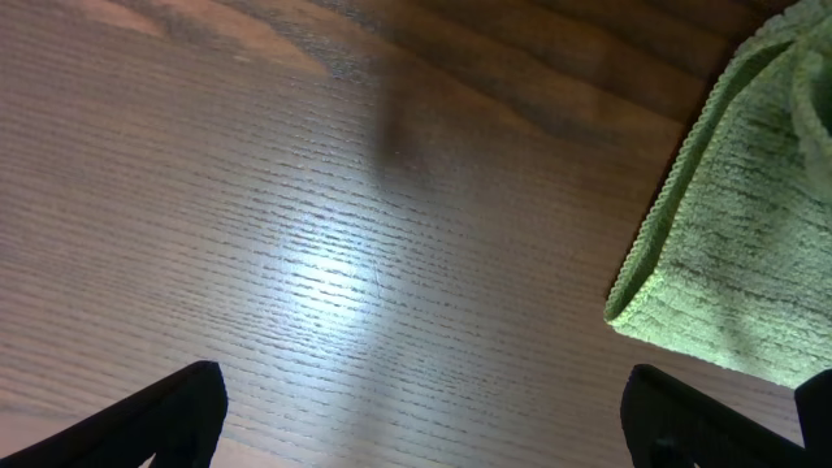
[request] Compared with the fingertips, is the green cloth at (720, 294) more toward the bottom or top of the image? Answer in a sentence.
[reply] The green cloth at (720, 294) is nearer the top of the image than the fingertips.
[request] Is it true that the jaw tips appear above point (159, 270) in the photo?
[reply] No.
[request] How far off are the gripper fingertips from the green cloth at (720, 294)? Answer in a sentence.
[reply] The separation between the fingertips and the green cloth measures 122 millimetres.
